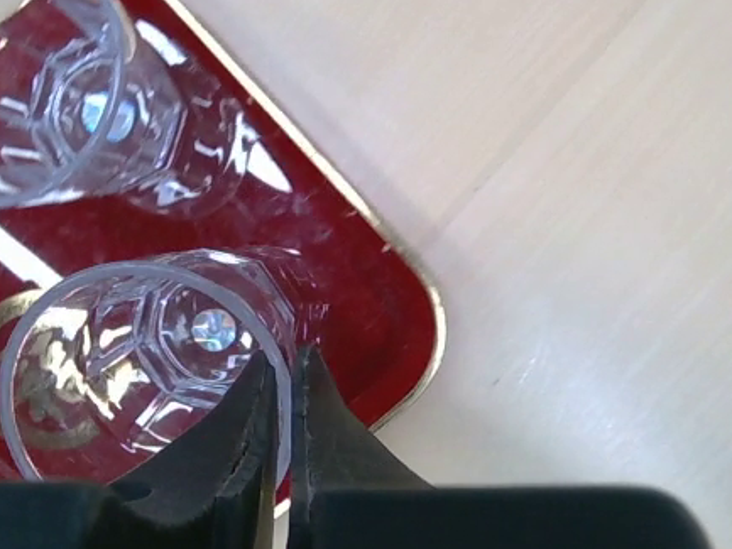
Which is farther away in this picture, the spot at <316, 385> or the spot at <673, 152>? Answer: the spot at <673, 152>
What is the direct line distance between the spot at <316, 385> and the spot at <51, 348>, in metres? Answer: around 0.11 m
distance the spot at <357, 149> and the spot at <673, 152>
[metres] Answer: around 0.10 m
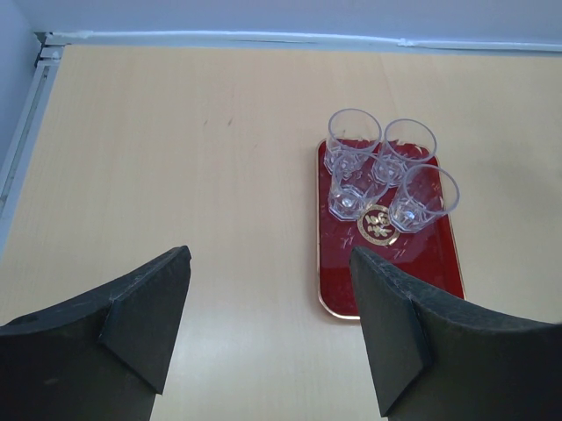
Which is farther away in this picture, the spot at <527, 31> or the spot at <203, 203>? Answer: the spot at <527, 31>
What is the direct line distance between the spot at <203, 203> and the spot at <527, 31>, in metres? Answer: around 0.66 m
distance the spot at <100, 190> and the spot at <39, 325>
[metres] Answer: around 0.39 m
